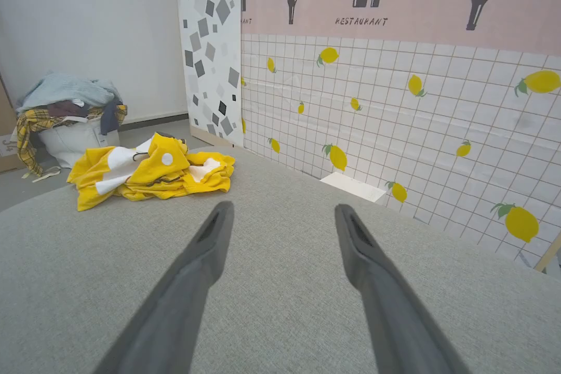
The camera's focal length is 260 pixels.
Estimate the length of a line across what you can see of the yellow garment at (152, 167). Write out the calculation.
Physical size ≈ 29.1 cm
Opposite edges: (67, 179), (231, 157)
Apparent size = √((231 - 67)² + (179 - 157)²) = 165 px
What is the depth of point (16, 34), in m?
1.20
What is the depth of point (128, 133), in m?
1.72
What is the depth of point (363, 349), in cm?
21.6
